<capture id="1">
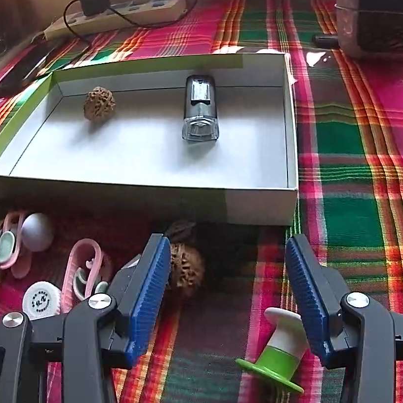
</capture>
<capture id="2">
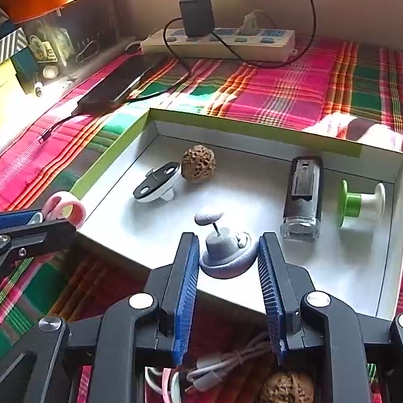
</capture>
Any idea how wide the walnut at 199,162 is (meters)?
approximately 0.03 m
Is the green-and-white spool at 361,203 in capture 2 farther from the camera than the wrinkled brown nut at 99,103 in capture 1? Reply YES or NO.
NO
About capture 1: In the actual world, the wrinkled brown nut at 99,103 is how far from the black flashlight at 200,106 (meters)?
approximately 0.09 m
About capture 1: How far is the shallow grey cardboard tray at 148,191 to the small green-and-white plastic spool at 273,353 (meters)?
approximately 0.10 m
